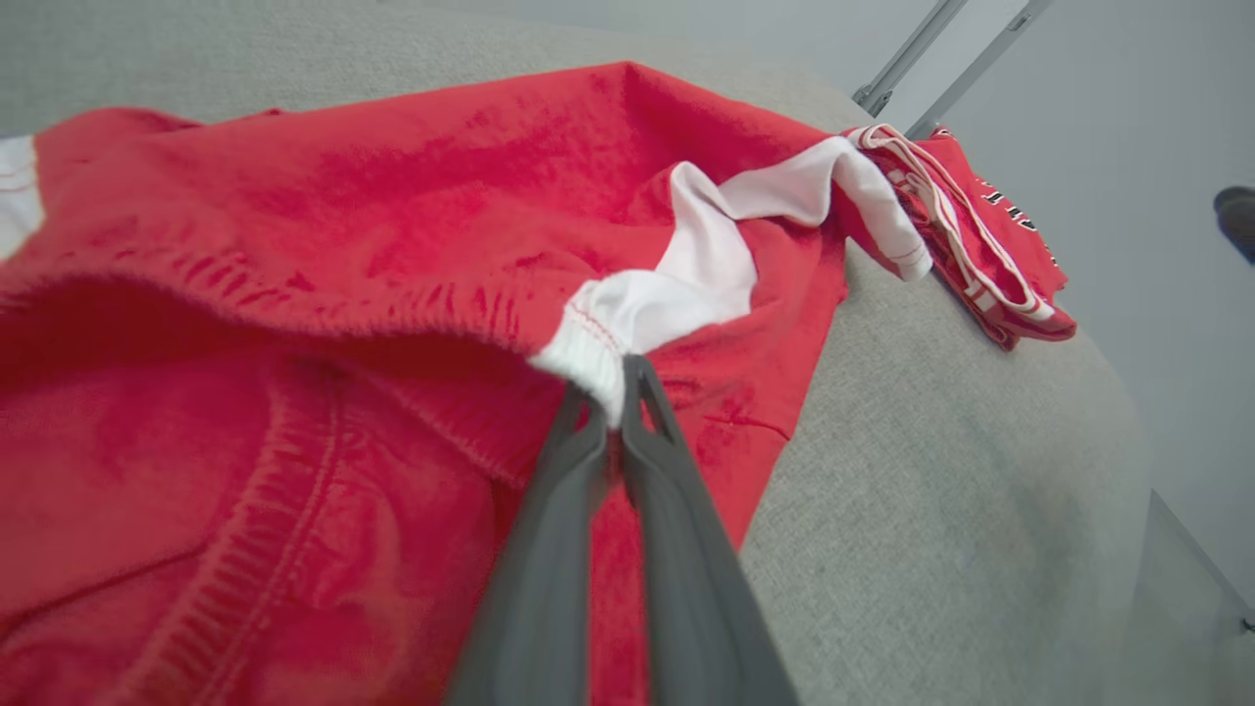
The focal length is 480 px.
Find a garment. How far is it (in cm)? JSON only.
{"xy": [1004, 276], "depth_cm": 28.2}
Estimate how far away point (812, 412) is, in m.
0.18
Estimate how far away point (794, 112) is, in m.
0.34
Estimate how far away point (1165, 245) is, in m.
0.66
